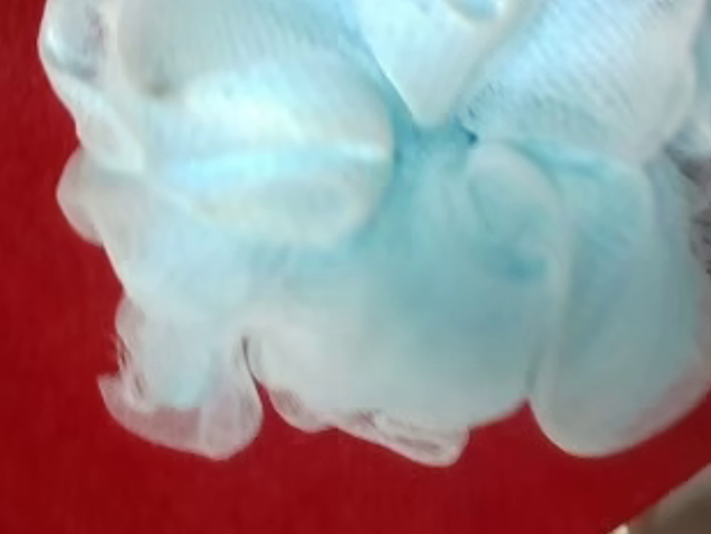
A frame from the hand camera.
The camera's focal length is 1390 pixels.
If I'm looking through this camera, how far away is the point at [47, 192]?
336 mm.
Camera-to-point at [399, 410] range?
261 mm.
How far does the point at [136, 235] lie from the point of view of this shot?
250 mm.
